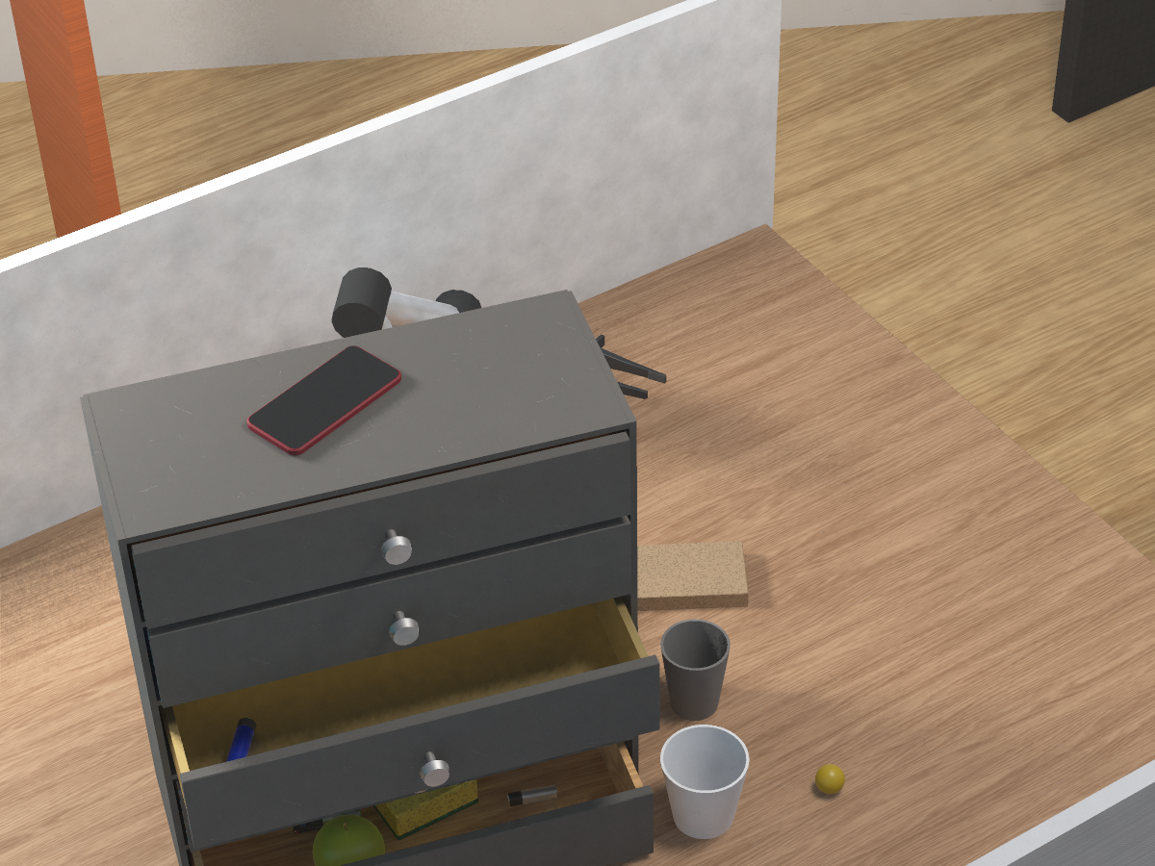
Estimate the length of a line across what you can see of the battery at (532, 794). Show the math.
Real span: about 5.1 cm
Edges: (508, 799), (556, 791)
Apparent span = sqrt((556 - 508)^2 + (799 - 791)^2) = 49 px
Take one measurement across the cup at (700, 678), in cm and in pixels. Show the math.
Real span: about 10.6 cm
Edges: (691, 619), (707, 716)
Apparent span = sqrt((707 - 691)^2 + (716 - 619)^2) = 98 px
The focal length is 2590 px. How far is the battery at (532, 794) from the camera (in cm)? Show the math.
Distance from the camera = focal length * real span / apparent span = 2590 * 5.1 / 49 = 269.6 cm
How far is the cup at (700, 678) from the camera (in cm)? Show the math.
Distance from the camera = focal length * real span / apparent span = 2590 * 10.6 / 98 = 280.1 cm
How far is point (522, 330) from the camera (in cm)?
243.0
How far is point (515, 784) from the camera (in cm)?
270.3
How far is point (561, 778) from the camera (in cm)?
270.7
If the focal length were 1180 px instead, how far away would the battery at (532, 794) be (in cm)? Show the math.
Distance from the camera = focal length * real span / apparent span = 1180 * 5.1 / 49 = 122.8 cm
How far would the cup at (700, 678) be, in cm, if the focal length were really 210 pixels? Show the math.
Distance from the camera = focal length * real span / apparent span = 210 * 10.6 / 98 = 22.7 cm
